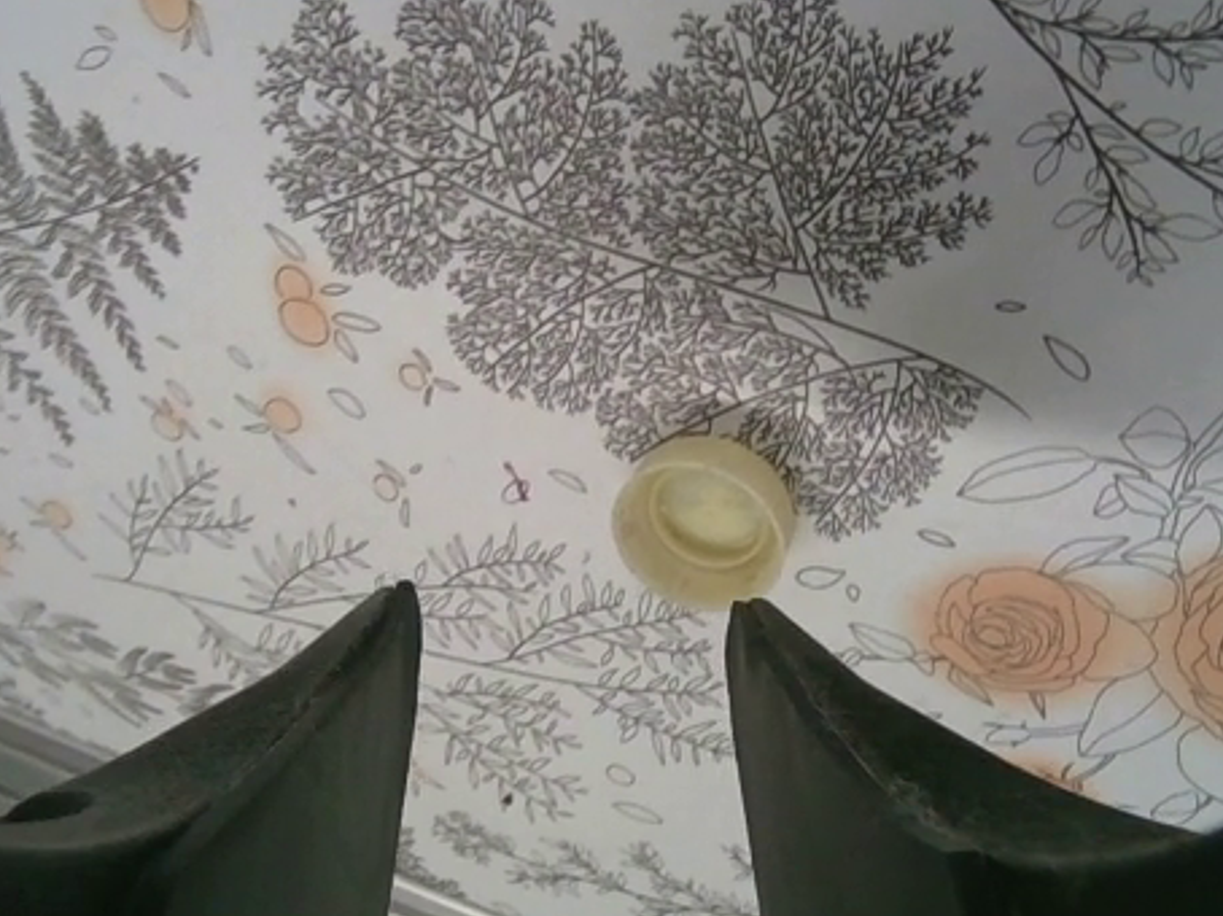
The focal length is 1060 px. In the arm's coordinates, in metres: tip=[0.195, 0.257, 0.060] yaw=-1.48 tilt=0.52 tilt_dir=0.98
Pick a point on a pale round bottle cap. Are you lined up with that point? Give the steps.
Pale round bottle cap: at (701, 510)
Where the gripper would land: (679, 468)
Error right in the picture: about 0.003 m
Error up in the picture: about -0.009 m
Picture right, in the arm's axes = (cos(yaw), sin(yaw)) = (cos(-1.48), sin(-1.48)) = (0.091, -0.996)
Picture up, in the arm's axes = (-sin(yaw), cos(yaw)) = (0.996, 0.091)
Move = error right * picture right + error up * picture up = 0.003 * (0.091, -0.996) + (-0.009) * (0.996, 0.091) = (-0.009, -0.004) m
New position = tip + move = (0.195, 0.257) + (-0.009, -0.004) = (0.186, 0.253) m
Length of the move = sqrt((-0.009)^2 + (-0.004)^2) = 0.010 m
Lined up (within 0.02 m)? 0.010 < 0.02, so yes
